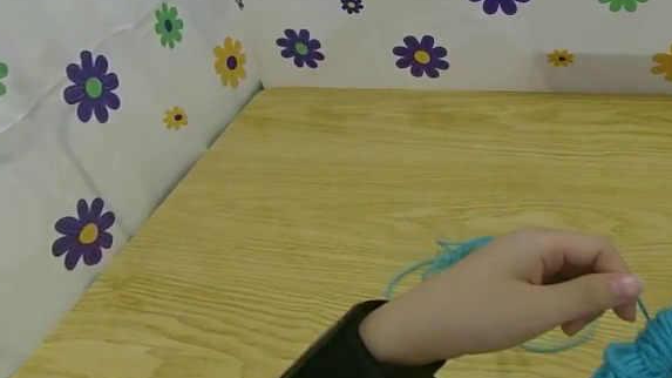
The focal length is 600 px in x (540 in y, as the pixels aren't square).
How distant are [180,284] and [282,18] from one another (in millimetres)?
362

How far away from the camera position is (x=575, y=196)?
54.4cm

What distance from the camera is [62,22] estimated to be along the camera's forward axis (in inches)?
21.88

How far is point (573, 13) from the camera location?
1.902 ft

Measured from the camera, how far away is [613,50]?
1.948ft

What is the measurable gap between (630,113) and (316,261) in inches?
15.01

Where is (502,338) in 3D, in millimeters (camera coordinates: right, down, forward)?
(75, 75, 268)

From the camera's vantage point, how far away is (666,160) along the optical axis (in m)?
0.549

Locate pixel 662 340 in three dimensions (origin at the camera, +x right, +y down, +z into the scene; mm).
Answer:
(146, 77, 253)

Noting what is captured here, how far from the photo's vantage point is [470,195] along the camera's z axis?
578 millimetres

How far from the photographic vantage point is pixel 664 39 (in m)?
0.561

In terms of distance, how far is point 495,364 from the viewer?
440mm

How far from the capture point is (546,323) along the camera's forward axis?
10.40 inches

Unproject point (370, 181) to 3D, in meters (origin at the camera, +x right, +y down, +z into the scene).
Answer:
(0.037, -0.009, 0.633)
